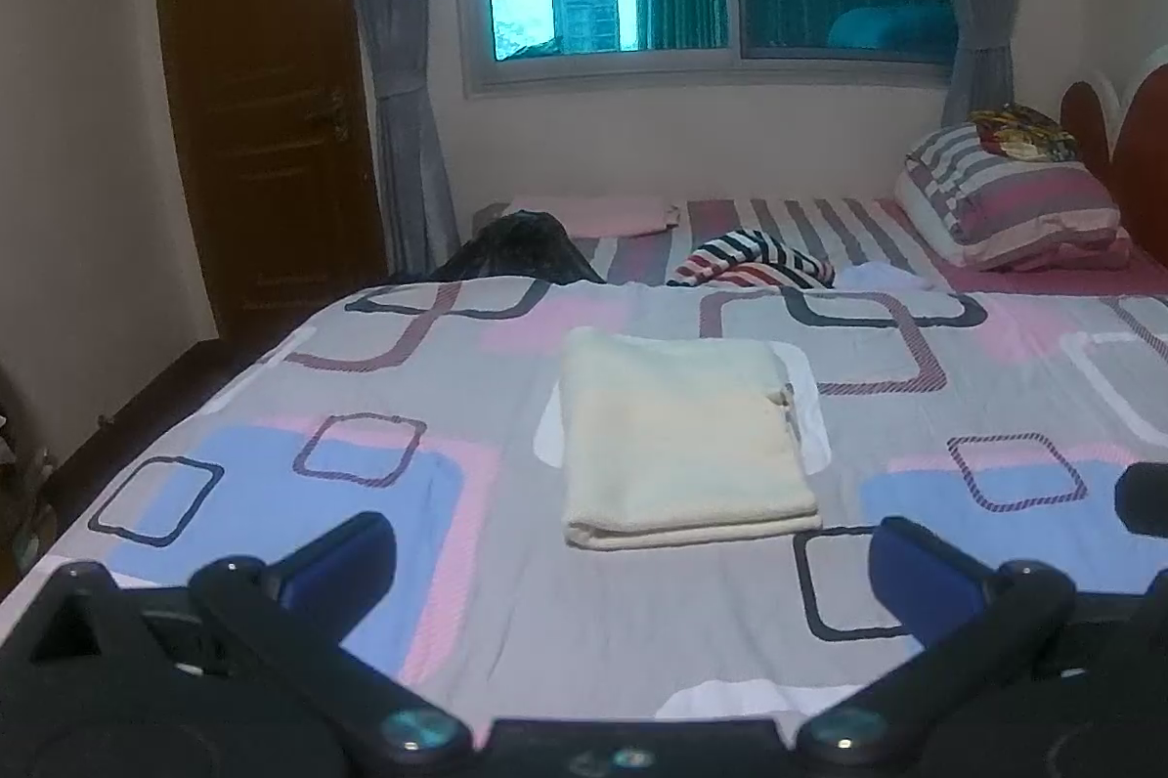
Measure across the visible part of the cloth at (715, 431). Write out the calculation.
Physical span: about 22.9 cm
Endpoints: (561, 440), (824, 425)
Apparent span = sqrt((824 - 561)^2 + (440 - 425)^2) = 263 px
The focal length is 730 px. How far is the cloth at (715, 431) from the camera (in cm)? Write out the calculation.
Distance from the camera = focal length * physical span / apparent span = 730 * 22.9 / 263 = 63.6 cm
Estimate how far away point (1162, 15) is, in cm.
151.9
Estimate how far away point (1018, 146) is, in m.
1.729
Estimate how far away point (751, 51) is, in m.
2.236
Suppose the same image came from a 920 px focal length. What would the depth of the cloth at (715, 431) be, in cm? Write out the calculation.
Distance from the camera = focal length * physical span / apparent span = 920 * 22.9 / 263 = 80.1 cm
